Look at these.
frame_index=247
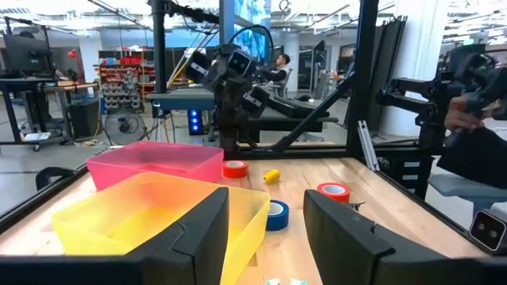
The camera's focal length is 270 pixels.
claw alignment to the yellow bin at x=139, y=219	left by 18.7 centimeters and down by 21.0 centimeters
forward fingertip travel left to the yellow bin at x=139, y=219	30.0 centimeters
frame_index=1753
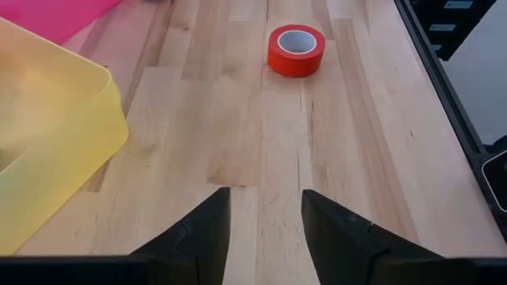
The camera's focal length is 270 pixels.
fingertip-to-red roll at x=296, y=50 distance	23.9 centimeters
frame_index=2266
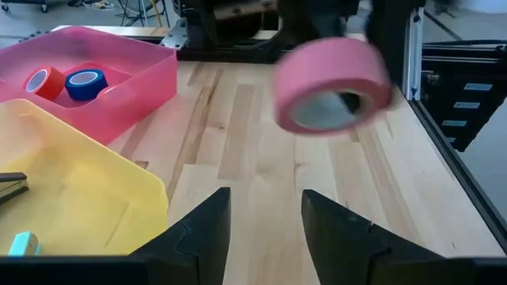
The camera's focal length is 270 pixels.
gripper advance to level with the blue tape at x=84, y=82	33.5 centimeters
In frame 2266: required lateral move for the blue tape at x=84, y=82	left
